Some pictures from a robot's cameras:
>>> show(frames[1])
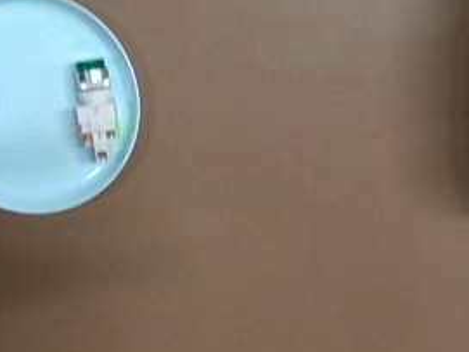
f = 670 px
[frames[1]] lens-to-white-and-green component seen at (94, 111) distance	0.531 m
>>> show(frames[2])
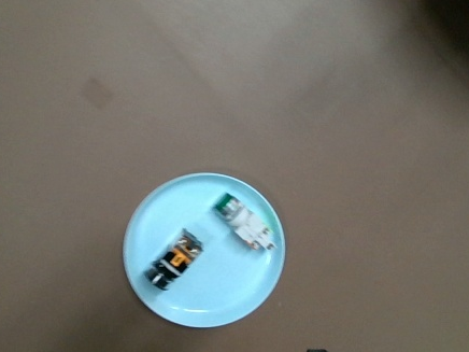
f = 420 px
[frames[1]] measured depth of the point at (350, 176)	0.600 m
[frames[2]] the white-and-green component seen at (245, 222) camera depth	0.459 m
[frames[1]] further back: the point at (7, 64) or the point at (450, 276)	the point at (450, 276)
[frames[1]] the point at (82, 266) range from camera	0.602 m
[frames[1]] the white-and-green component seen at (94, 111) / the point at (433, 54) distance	0.285 m
